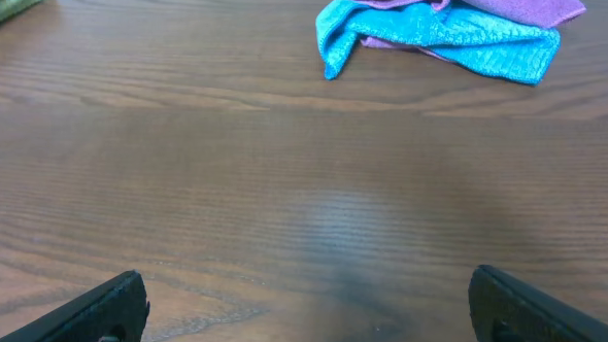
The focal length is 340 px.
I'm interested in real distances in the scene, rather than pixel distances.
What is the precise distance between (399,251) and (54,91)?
15.31 inches

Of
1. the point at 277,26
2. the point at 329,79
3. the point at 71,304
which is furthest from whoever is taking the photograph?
the point at 277,26

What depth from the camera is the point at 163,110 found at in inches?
12.80

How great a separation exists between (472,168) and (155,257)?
24.3cm

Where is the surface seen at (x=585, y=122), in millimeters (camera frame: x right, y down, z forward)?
(235, -41, 279)

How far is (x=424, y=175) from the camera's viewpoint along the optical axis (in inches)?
10.13

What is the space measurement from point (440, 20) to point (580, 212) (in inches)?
8.09

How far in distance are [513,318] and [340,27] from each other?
329 millimetres

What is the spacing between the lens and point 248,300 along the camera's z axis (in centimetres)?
20.9

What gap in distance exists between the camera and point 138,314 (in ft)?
0.303

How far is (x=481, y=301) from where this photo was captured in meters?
0.089

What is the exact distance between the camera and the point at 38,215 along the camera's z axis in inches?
10.16

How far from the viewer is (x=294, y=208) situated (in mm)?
248

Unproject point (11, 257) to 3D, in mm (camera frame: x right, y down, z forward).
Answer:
(-212, 62, 237)

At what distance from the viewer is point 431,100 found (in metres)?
0.308

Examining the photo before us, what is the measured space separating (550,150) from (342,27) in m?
0.222

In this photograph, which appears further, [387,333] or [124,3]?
[124,3]

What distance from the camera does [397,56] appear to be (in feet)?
1.159

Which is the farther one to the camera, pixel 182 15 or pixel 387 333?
pixel 182 15

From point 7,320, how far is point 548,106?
43.9 cm

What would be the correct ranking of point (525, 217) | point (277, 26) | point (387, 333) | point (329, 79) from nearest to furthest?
point (387, 333), point (525, 217), point (329, 79), point (277, 26)

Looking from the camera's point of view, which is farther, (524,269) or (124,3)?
(124,3)

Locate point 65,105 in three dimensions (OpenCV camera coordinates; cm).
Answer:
(-24.8, -6.8, 34.2)
